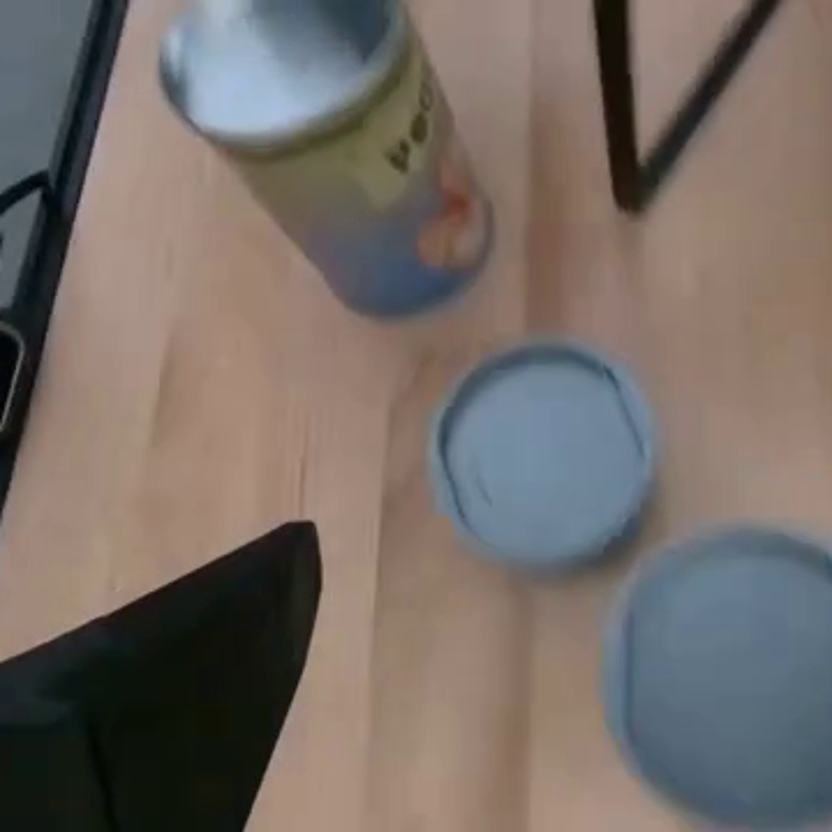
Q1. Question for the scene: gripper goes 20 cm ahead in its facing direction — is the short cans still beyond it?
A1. no

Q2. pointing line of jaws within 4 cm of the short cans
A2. yes

